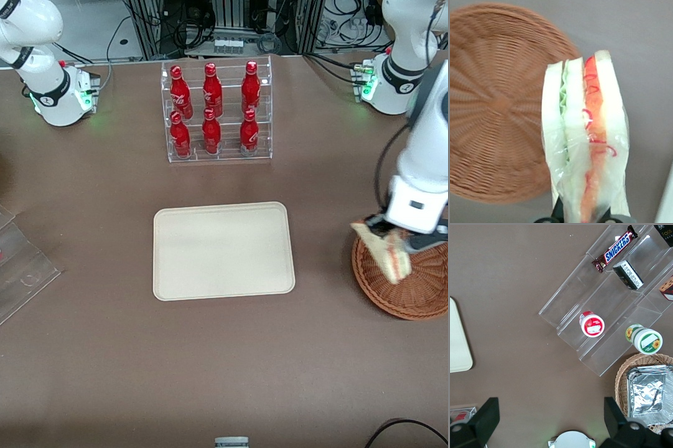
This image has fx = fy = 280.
| the sandwich located at (585, 144) depth from viewpoint | 6 in |
| the reddish-brown wicker basket located at (475, 104) camera range | 19 in |
| camera range to point (583, 151) | 6 in |
| distance camera to point (629, 161) | 18 in |
| farther item, point (638, 123) vs point (576, 203) | point (638, 123) |
| point (524, 114) depth from viewpoint | 18 in |
